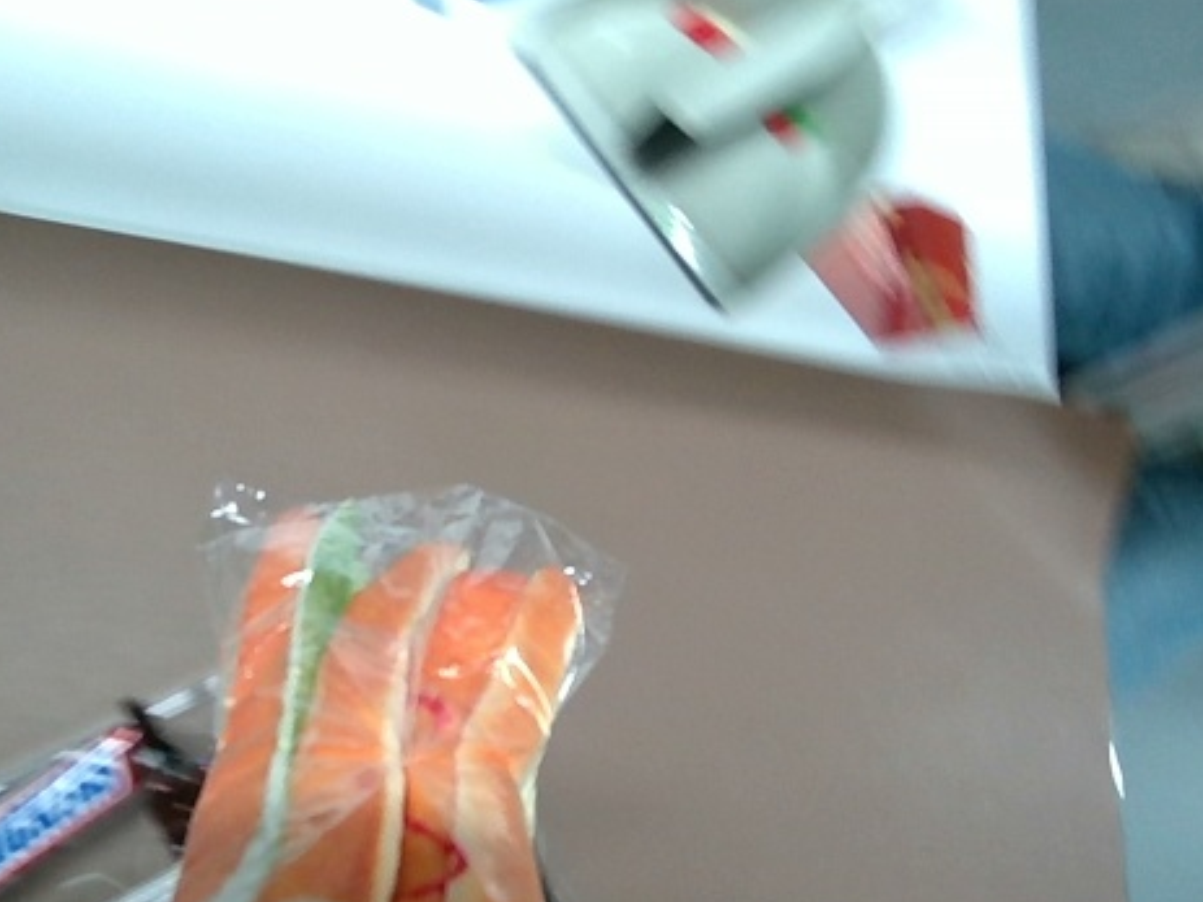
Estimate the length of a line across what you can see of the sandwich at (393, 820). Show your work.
Physical size: about 3.7 cm
Opposite edges: (202, 797), (537, 839)
Size in the image = sqrt((537 - 202)^2 + (839 - 797)^2) = 338 px
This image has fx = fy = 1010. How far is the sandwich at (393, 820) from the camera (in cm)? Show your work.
Distance from the camera = focal length * physical size / size in the image = 1010 * 3.7 / 338 = 11.1 cm
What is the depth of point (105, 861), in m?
0.47
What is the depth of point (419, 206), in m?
0.60
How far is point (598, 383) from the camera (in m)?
0.59
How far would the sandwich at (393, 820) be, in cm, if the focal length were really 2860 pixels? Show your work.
Distance from the camera = focal length * physical size / size in the image = 2860 * 3.7 / 338 = 31.3 cm
